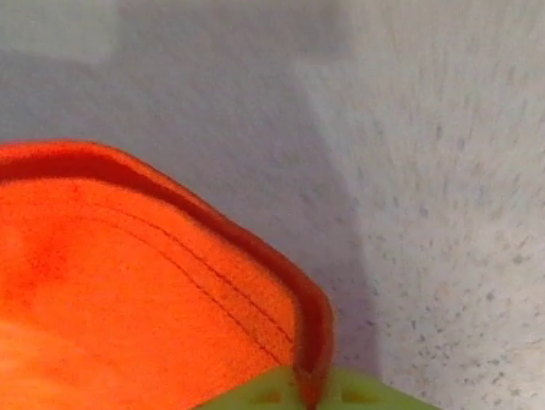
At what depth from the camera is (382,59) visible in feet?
1.148

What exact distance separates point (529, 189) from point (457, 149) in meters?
0.047

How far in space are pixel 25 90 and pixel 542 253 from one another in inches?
14.23

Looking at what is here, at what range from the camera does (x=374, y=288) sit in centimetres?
32.8

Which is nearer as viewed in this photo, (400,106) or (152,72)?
(400,106)

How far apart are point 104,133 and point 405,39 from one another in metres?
0.209

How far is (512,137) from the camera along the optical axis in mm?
322

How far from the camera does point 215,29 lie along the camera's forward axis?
0.382m

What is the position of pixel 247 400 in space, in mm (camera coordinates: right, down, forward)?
(-3, 27, 79)

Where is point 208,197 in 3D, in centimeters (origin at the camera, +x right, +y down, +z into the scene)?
(-4.0, -0.5, 36.3)

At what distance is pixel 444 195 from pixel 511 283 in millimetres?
62

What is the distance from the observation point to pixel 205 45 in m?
0.382

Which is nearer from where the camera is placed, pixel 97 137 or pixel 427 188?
pixel 427 188

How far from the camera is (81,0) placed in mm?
414

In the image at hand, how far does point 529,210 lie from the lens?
31.3 cm

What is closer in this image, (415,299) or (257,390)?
(257,390)

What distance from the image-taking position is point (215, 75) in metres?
0.376

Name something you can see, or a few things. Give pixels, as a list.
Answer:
- shirt [59, 328]
